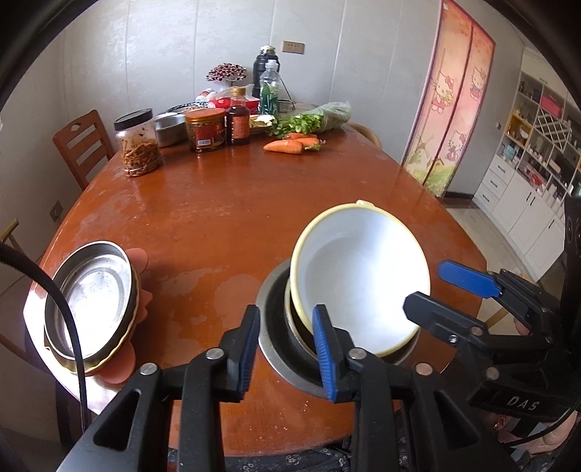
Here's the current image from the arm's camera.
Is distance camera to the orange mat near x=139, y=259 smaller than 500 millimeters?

Yep.

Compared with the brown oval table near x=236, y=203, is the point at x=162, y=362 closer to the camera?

Yep.

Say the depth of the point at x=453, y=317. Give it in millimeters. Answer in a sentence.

As far as I can tell, the point at x=453, y=317 is 90 millimeters from the camera.

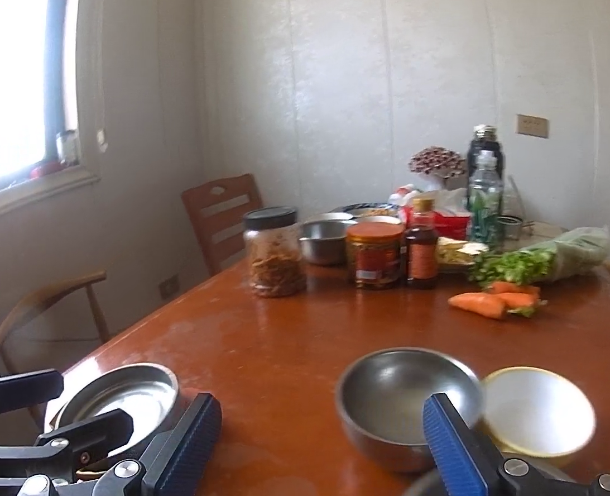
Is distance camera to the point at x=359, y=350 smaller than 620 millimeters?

Yep.

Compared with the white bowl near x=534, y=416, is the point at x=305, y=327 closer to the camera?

Nope.

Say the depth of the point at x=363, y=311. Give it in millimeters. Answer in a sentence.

As far as I can tell, the point at x=363, y=311 is 498 millimeters from the camera.

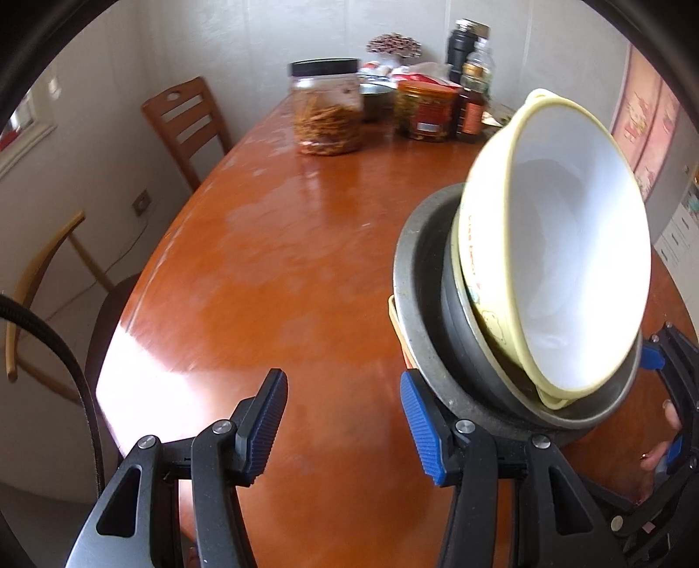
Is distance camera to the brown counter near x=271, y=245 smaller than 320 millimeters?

Yep.

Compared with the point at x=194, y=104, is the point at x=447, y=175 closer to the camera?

Yep.

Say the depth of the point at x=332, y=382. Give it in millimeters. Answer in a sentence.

As far as I can tell, the point at x=332, y=382 is 153 millimeters from the camera.

